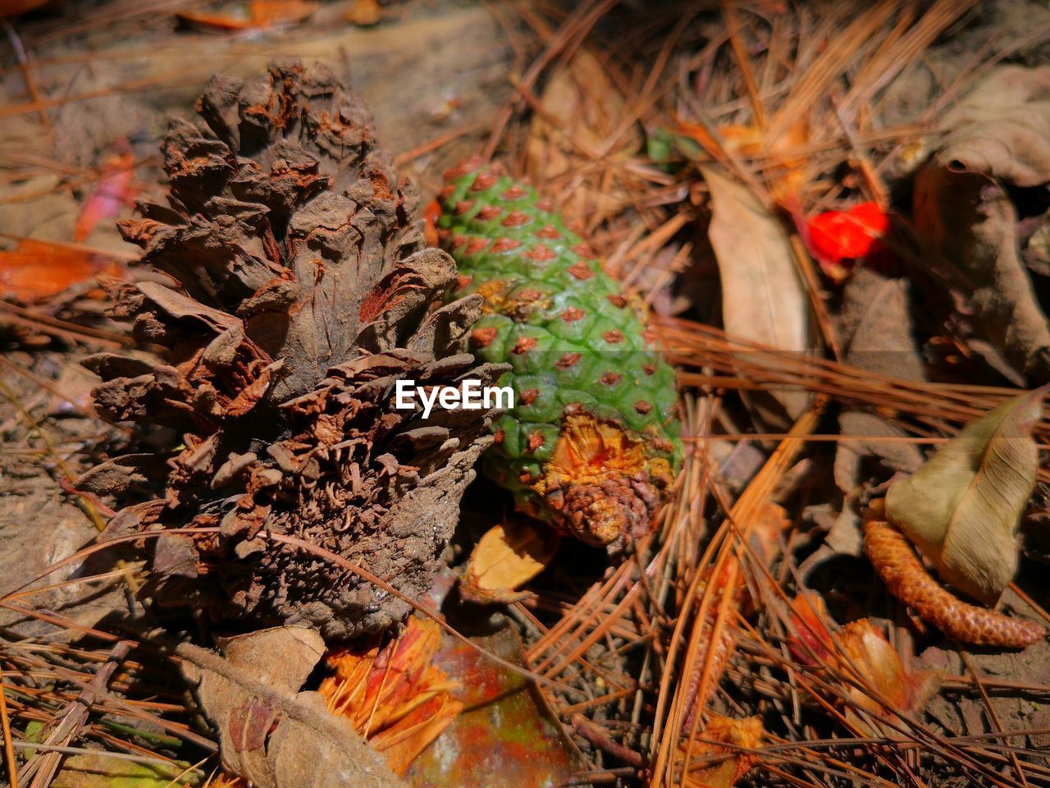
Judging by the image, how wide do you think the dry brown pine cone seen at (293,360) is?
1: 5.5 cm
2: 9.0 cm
1
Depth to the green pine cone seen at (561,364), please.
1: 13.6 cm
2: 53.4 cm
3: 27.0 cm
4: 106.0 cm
1
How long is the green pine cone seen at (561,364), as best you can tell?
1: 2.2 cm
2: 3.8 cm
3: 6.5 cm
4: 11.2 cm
3
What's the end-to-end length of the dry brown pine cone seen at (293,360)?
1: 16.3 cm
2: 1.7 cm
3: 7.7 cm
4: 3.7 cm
3
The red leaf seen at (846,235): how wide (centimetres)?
1.0 cm.
